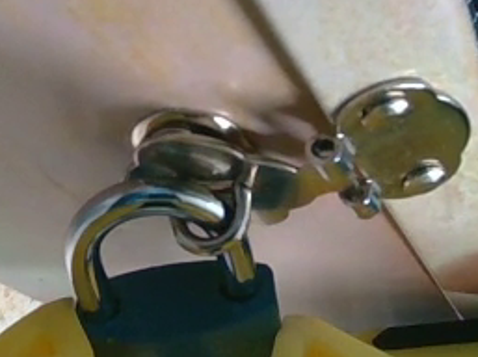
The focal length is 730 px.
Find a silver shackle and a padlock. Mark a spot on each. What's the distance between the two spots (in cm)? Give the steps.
Silver shackle: at (132, 199), depth: about 7.6 cm
Padlock: at (183, 333), depth: about 8.1 cm
Offset in the image plane: about 1.7 cm
Depth offset = 8.1 - 7.6 = 0.5 cm
Straight-line distance = sqrt(offset in the image plane^2 + depth offset^2) = sqrt(1.7^2 + 0.5^2) = 1.8 cm
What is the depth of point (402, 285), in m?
0.124
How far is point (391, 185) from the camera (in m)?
0.077
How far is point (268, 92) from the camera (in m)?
0.066
